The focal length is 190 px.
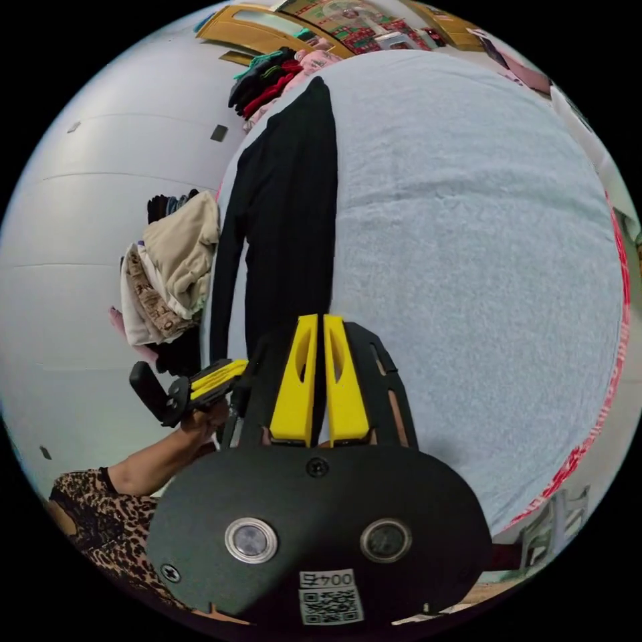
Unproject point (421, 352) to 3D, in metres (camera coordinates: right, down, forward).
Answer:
(0.081, 0.020, 0.135)

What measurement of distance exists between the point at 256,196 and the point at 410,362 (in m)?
0.428

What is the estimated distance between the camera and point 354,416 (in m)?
0.064

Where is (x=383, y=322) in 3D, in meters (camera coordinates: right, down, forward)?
(0.057, -0.004, 0.161)

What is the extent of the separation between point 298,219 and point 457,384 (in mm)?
267

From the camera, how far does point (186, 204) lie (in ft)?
1.883

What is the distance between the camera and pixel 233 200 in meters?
0.456

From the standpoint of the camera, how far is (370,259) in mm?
168

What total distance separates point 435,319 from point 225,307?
458 mm

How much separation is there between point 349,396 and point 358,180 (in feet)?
0.721

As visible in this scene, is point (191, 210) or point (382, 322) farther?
point (191, 210)

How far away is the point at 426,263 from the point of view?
0.426 ft

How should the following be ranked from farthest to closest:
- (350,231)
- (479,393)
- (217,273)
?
1. (217,273)
2. (350,231)
3. (479,393)

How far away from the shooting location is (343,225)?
0.620 ft

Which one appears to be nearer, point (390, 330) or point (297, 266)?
point (390, 330)

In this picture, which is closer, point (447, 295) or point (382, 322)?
point (447, 295)

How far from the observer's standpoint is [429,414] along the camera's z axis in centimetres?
12.6

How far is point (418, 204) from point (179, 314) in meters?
0.735

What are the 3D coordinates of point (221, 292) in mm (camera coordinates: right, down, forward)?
(-271, -94, 465)

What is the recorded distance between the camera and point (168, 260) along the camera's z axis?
1.677 ft

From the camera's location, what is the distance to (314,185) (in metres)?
0.215

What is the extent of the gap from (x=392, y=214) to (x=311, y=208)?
12.1 centimetres

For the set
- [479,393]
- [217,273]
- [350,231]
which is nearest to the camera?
[479,393]
